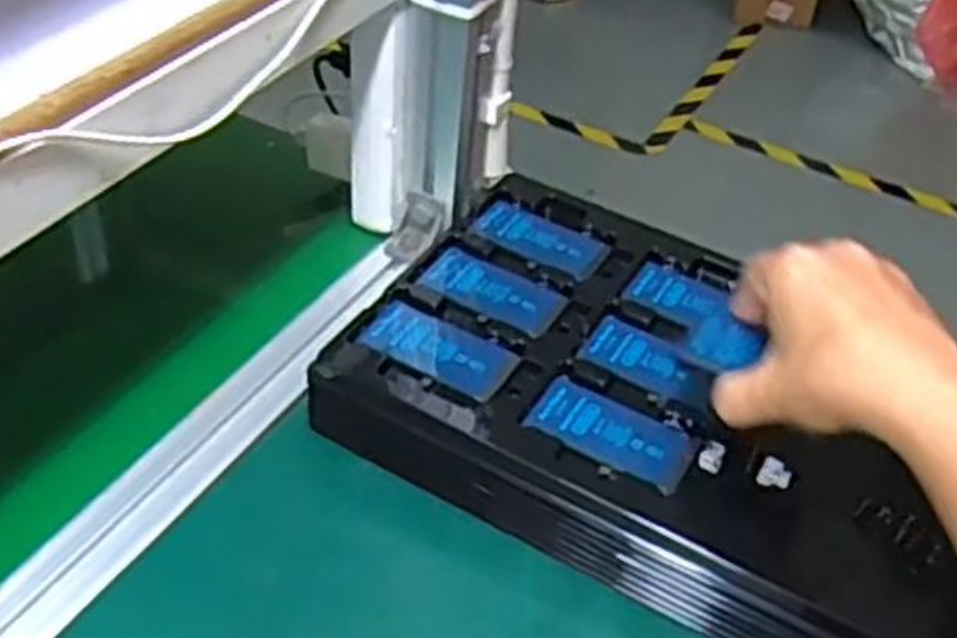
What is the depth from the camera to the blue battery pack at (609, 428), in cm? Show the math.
Edges: (539, 398), (687, 469)
True span parallel to the image plane: about 8.7 cm
Span in the image = sqrt((687 - 539)^2 + (469 - 398)^2) = 164 px
Focal length: about 1060 px
Depth = focal length * true span / span in the image = 1060 * 8.7 / 164 = 56.2 cm
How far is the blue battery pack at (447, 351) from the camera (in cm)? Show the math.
Edges: (374, 317), (505, 382)
True span parallel to the image plane: about 8.3 cm
Span in the image = sqrt((505 - 374)^2 + (382 - 317)^2) = 146 px
Depth = focal length * true span / span in the image = 1060 * 8.3 / 146 = 60.3 cm
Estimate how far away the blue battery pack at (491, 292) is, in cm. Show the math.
Edges: (430, 263), (556, 318)
True span parallel to the image plane: about 8.2 cm
Span in the image = sqrt((556 - 430)^2 + (318 - 263)^2) = 137 px
Depth = focal length * true span / span in the image = 1060 * 8.2 / 137 = 63.4 cm
